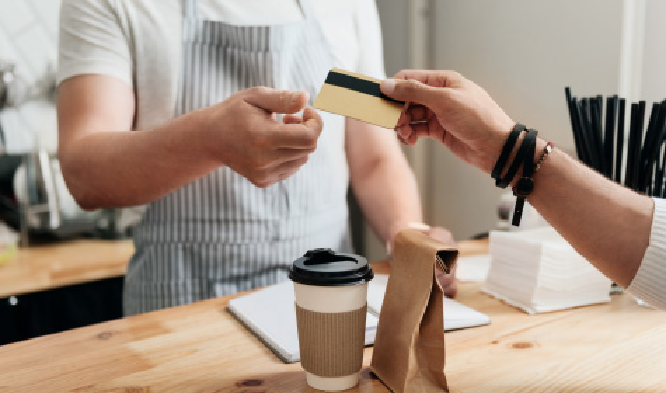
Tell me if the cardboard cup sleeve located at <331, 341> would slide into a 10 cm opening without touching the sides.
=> yep
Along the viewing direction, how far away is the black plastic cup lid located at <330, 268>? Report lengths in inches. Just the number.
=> 38.1
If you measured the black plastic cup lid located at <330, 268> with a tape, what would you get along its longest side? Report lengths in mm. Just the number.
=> 84
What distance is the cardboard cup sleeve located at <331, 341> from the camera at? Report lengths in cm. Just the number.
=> 97.6
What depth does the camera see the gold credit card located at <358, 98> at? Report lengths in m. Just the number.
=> 1.064
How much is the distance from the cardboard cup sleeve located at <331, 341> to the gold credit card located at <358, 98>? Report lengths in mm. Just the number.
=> 274
